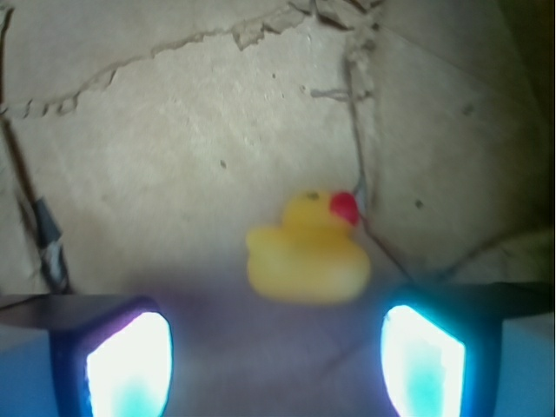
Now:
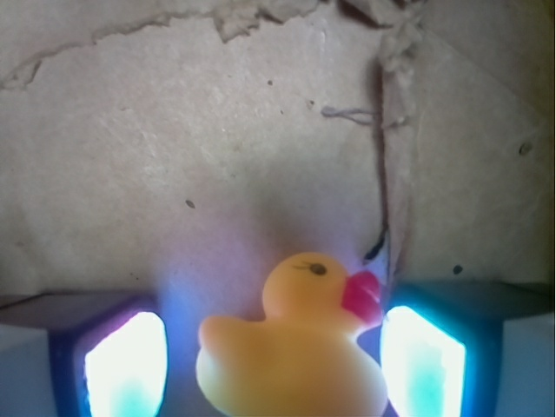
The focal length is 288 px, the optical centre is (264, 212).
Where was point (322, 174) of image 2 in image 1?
[314, 137]
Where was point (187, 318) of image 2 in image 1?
[223, 245]
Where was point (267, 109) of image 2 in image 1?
[272, 95]
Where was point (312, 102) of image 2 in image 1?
[303, 88]
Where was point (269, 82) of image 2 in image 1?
[273, 76]
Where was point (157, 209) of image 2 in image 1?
[201, 169]
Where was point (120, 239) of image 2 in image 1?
[176, 191]
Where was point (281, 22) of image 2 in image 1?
[279, 32]
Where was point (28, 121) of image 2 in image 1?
[108, 112]
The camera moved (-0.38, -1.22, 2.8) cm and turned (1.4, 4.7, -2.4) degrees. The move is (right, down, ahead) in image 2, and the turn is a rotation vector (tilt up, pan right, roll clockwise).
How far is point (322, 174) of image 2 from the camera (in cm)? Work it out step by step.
In image 1: (314, 137)
Lens distortion: small
Corrected for the turn = (314, 137) rotated by (-1.4, -4.7, 2.4) degrees = (293, 147)
Shift in x = 293 − 322 = -29 px
Pixels from centre = 293 − 264 = 29 px
Depth = (focal length × move right − pixels from centre × move ahead) ÷ shift = (288 × (-0.38) − 29 × 2.8) ÷ (-29) = (-109.44 − 81.2) ÷ (-29) = -190.64 ÷ (-29) = 6.6 cm
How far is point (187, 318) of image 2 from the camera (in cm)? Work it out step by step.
In image 1: (223, 245)
Lens distortion: small
Corrected for the turn = (223, 245) rotated by (-1.4, -4.7, 2.4) degrees = (197, 250)
Shift in y = 250 − 318 = -68 px
Pixels from centre = 250 − 212 = 38 px
Depth = (focal length × move down − pixels from centre × move ahead) ÷ shift = (288 × (-1.22) − 38 × 2.8) ÷ (-68) = (-351.36 − 106.4) ÷ (-68) = -457.76 ÷ (-68) = 6.7 cm
